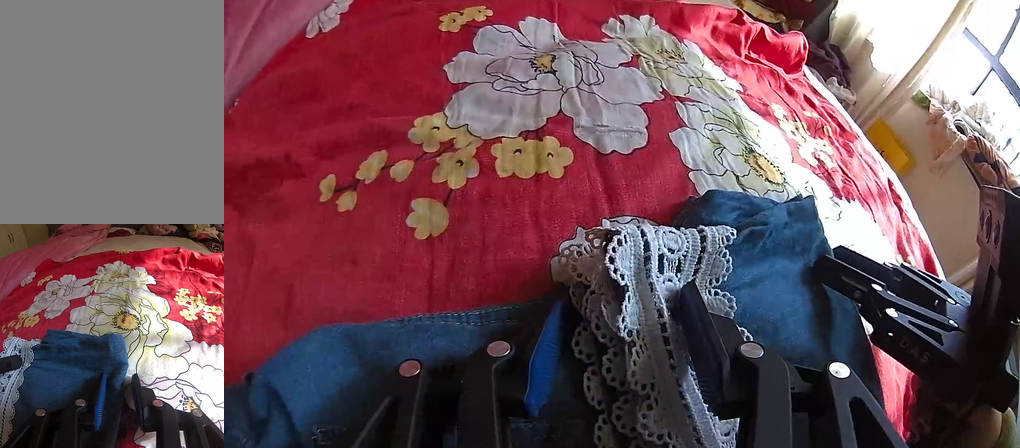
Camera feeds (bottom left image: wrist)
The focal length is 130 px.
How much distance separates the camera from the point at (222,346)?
Roughly 121 mm.
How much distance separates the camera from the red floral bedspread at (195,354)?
Roughly 126 mm.
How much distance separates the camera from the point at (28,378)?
Roughly 120 mm.
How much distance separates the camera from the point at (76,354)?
Roughly 126 mm.
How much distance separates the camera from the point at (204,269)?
Roughly 284 mm.
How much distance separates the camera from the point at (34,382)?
Roughly 117 mm.
